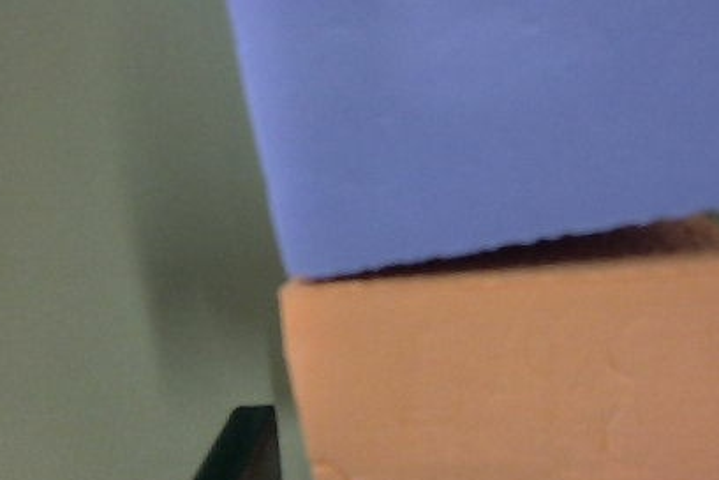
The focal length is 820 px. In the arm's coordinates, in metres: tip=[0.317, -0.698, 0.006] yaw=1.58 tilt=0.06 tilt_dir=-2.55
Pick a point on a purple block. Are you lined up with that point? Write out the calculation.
Purple block: pixel (496, 13)
Going straight down, the gripper lands at: (524, 421)
Error right in the picture ≈ -0.004 m
Error up in the picture ≈ 0.072 m
Picture right, in the arm's axes = (cos(yaw), sin(yaw)) = (cos(1.58), sin(1.58)) = (-0.009, 1.000)
Picture up, in the arm's axes = (-sin(yaw), cos(yaw)) = (-1.000, -0.009)
Move = error right × picture right + error up × picture up = -0.004 × (-0.009, 1.000) + 0.072 × (-1.000, -0.009) = (-0.072, -0.005) m
Goal = tip + move = (0.317, -0.698) + (-0.072, -0.005) = (0.245, -0.703) m
Length of the move = √((-0.072)² + (-0.005)²) = 0.072 m
Lined up (within 0.02 m)? 0.072 ≥ 0.02, so no
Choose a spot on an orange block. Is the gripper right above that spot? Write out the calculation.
Orange block: pixel (541, 454)
Going straight down, the gripper lands at: (524, 421)
Error right in the picture ≈ 0.001 m
Error up in the picture ≈ 0.019 m, after correcting for the viewing angle (in raw pixels, the point is below the landing spot)
Picture right, in the arm's axes = (cos(yaw), sin(yaw)) = (cos(1.58), sin(1.58)) = (-0.009, 1.000)
Picture up, in the arm's axes = (-sin(yaw), cos(yaw)) = (-1.000, -0.009)
Move = error right × picture right + error up × picture up = 0.001 × (-0.009, 1.000) + 0.019 × (-1.000, -0.009) = (-0.019, 0.001) m
Goal = tip + move = (0.317, -0.698) + (-0.019, 0.001) = (0.298, -0.697) m
Length of the move = √((-0.019)² + 0.001²) = 0.019 m
Lined up (within 0.02 m)? 0.019 < 0.02, so yes
